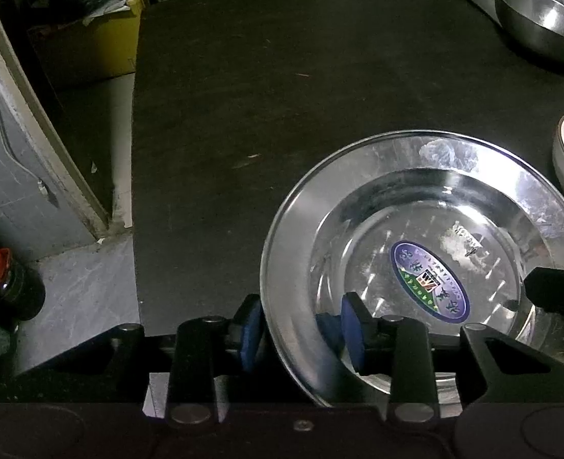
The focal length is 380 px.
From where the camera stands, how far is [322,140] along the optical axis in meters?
0.25

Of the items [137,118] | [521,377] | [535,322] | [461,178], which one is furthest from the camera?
[137,118]

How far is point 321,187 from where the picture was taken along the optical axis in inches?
7.27

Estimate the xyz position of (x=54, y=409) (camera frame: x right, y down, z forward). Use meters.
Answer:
(-0.042, 0.033, 0.055)

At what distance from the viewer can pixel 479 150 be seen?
0.18 m

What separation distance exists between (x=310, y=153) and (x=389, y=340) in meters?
0.17

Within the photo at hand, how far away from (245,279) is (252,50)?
0.725 ft

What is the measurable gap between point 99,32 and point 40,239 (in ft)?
2.93

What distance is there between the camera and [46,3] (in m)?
1.12

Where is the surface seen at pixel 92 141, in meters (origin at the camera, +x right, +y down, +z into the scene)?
(-0.749, -0.337, 1.340)

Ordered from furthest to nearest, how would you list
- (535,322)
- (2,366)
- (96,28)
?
1. (96,28)
2. (2,366)
3. (535,322)

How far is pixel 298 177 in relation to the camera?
235 millimetres

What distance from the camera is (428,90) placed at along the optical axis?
0.28 metres

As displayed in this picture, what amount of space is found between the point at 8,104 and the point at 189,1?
55.8 cm

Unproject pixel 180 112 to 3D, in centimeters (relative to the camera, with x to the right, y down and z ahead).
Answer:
(-7.9, -8.9, 27.6)

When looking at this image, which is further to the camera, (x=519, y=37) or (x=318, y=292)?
(x=519, y=37)

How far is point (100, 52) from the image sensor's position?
4.551 feet

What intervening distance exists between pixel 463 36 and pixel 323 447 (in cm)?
40.7

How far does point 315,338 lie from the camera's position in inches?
5.99

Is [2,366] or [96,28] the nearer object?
[2,366]

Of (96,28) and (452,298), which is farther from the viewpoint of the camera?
(96,28)

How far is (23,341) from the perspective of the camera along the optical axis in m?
0.94

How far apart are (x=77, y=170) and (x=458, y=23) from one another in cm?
96.5
